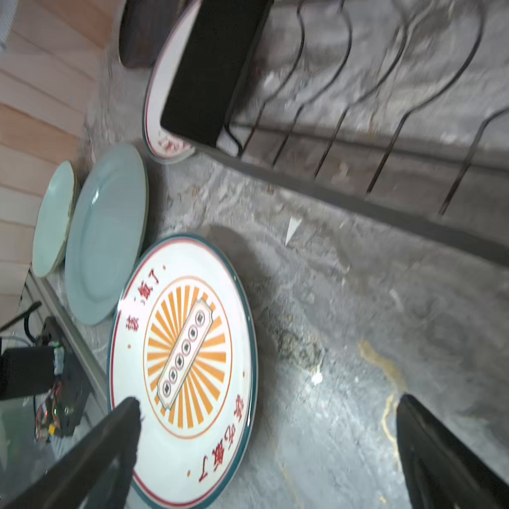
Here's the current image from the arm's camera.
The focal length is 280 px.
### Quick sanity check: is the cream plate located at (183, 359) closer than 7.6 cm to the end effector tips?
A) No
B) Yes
A

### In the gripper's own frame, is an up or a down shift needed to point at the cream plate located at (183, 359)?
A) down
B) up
A

